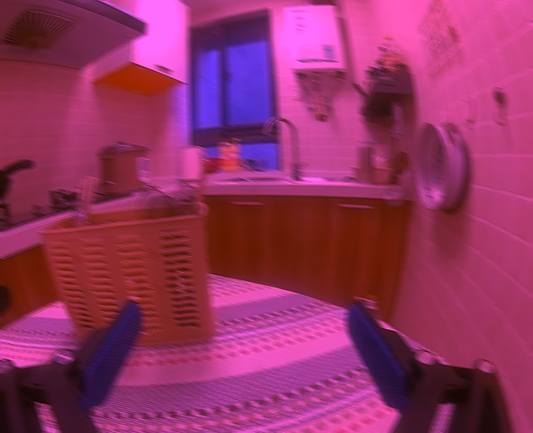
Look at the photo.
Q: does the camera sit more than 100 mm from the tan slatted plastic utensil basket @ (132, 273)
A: yep
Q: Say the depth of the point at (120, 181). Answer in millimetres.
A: 1058
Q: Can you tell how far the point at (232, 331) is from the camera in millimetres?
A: 275
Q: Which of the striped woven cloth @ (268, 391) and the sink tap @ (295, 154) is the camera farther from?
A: sink tap
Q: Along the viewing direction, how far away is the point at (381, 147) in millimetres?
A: 1226
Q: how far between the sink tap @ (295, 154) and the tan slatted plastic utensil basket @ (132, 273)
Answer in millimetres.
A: 1397
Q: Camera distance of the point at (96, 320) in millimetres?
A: 218
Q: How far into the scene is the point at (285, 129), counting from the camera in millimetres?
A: 1655
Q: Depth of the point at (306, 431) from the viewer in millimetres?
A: 143
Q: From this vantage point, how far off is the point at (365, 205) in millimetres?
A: 1061
